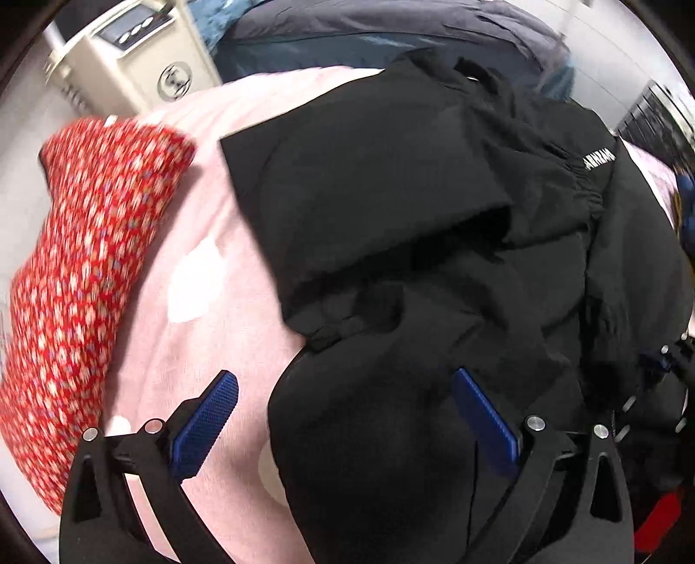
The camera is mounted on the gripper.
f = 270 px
**Question:** Give me the depth of pixel x=357, y=383. Answer in centimeters.
**Answer:** approx. 13.9 centimeters

**Question:** please estimate depth for pixel x=353, y=245
Answer in centimeters.
**Answer:** approx. 15.6 centimeters

**Question:** Pixel x=447, y=191 vs pixel x=289, y=348, which is nearer the lens?
**Answer:** pixel x=447, y=191

**Question:** How far is pixel x=497, y=450 from where the picture was taken (centimeters)?
**Answer:** approx. 6.5 centimeters

**Question:** Quick one: depth of pixel x=235, y=144 (centimeters)?
**Answer:** approx. 21.8 centimeters

**Question:** If I'm looking through this camera, how far away is pixel x=237, y=300 (centimeters)?
**Answer:** approx. 21.8 centimeters

**Question:** Distance, pixel x=353, y=245 to pixel x=497, y=450 (centimeters)?
**Answer:** approx. 12.8 centimeters

